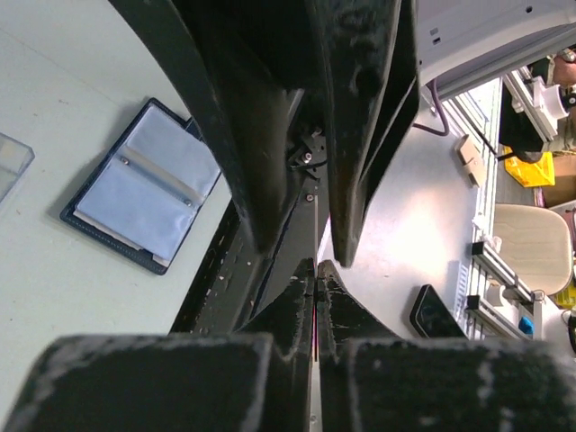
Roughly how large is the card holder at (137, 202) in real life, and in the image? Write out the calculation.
Actual size: about 15.0 cm
Edges: (110, 247), (182, 121)
Apparent size = sqrt((182 - 110)^2 + (247 - 121)^2) = 145 px
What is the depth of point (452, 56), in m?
0.435
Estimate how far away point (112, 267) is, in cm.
35.0
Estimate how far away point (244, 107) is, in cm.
13.8
